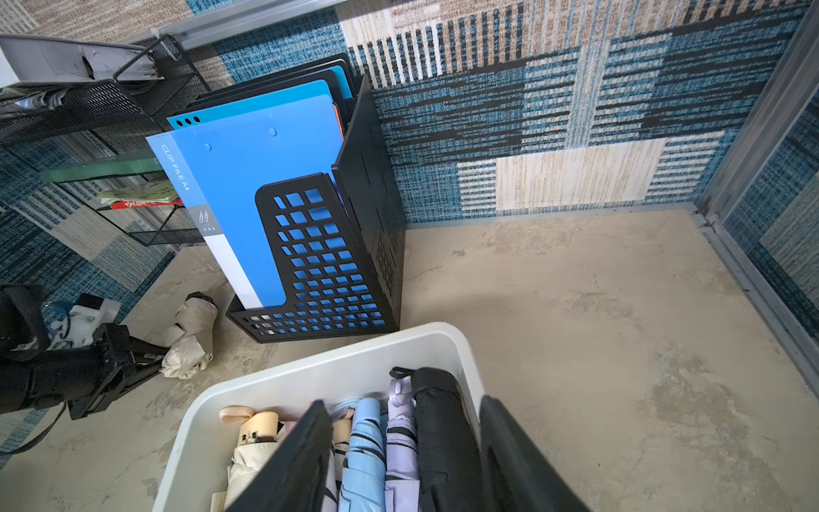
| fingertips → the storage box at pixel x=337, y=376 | 23.8 cm |
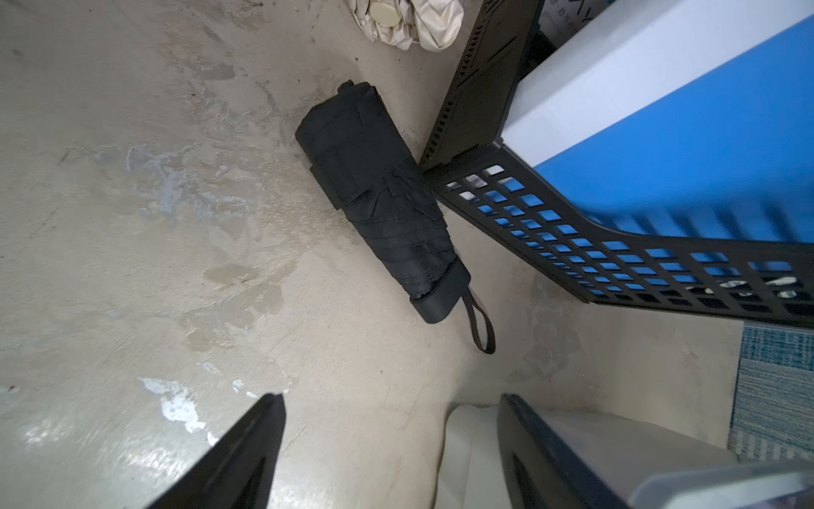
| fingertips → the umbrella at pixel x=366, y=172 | 12.6 cm |
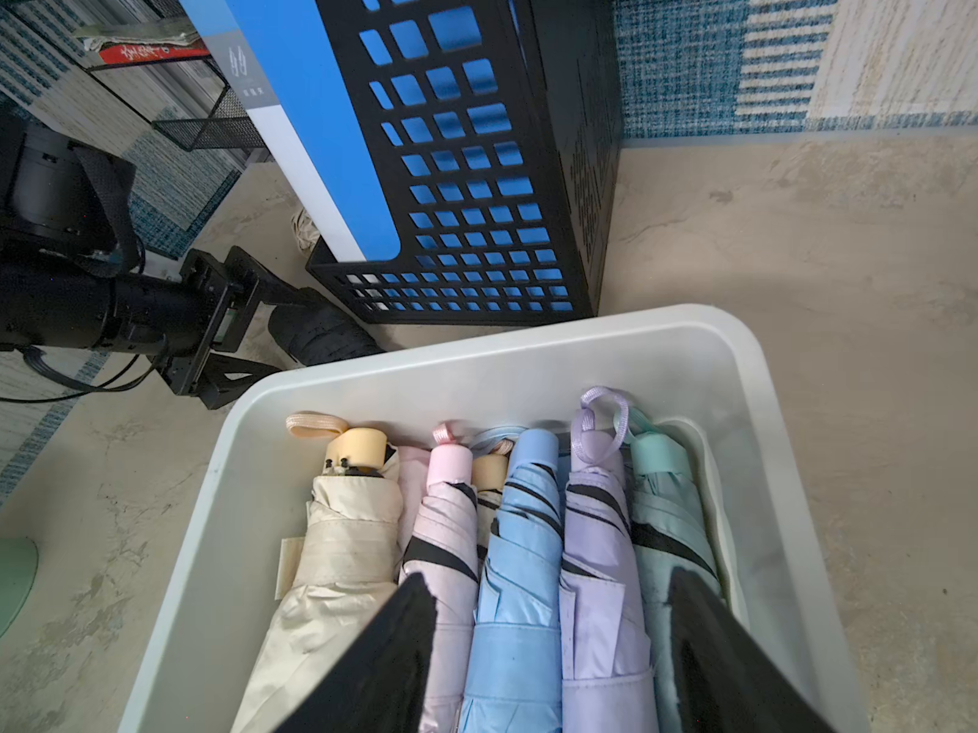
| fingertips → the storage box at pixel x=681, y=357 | 14.7 cm |
